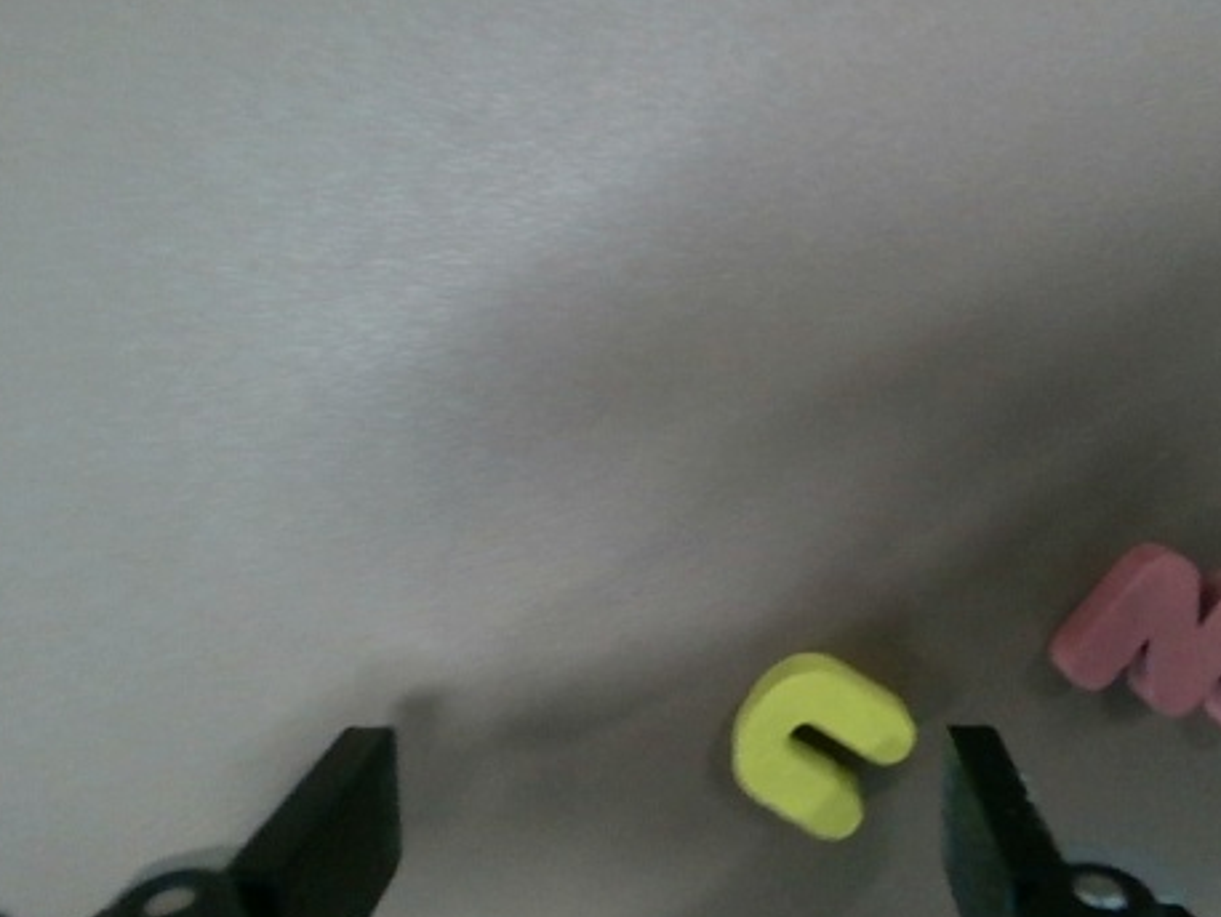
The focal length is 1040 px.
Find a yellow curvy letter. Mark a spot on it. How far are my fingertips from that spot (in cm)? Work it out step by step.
Where the fingertips would meet: pixel (671, 756), depth ≈ 16.4 cm
Yellow curvy letter: pixel (771, 737), depth ≈ 15.8 cm
Forward = object depth - fingertip depth = 15.8 - 16.4 = -0.6 cm
Right of the fingertips ≈ 1.6 cm
Down from the fingertips ≈ -0.6 cm
Distance = sqrt(forward^2 + right^2 + down^2) = sqrt((-0.6)^2 + 1.6^2 + (-0.6)^2) = 1.8 cm
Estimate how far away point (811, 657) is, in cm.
16.2
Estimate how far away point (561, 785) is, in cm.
16.3
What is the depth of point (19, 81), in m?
0.151
